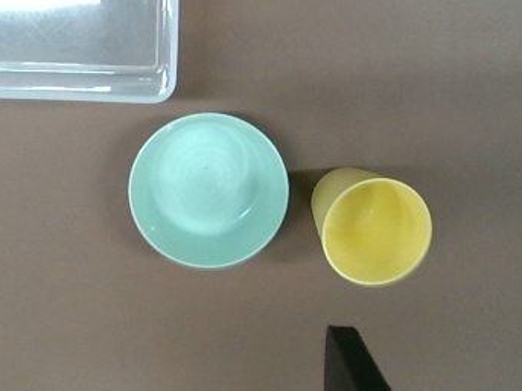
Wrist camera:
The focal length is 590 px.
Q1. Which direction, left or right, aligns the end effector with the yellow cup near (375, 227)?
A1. Right

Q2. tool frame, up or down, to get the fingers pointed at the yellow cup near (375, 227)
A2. Down

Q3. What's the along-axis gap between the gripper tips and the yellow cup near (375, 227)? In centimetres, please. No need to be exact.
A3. Roughly 30 centimeters

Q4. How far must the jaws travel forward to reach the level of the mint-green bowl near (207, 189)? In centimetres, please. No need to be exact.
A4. Roughly 32 centimeters

